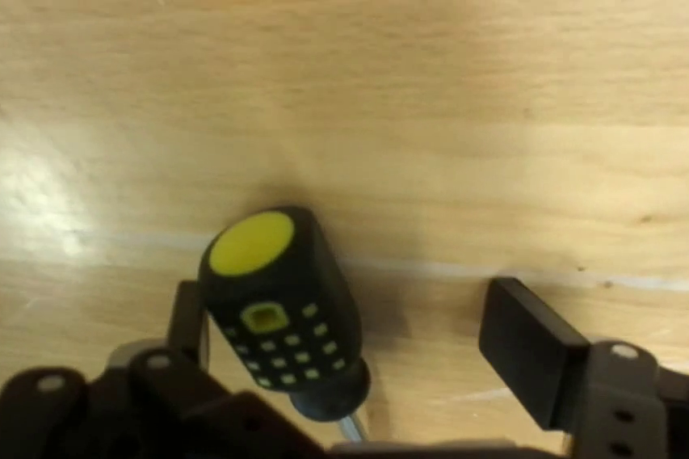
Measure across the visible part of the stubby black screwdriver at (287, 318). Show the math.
True span ≈ 6.2 cm
Edge pixels: (241, 220), (335, 420)
Apparent span = √((335 − 241)² + (420 − 220)²) = 221 px
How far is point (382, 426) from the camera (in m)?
0.20
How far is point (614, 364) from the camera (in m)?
0.11
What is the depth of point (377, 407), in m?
0.19
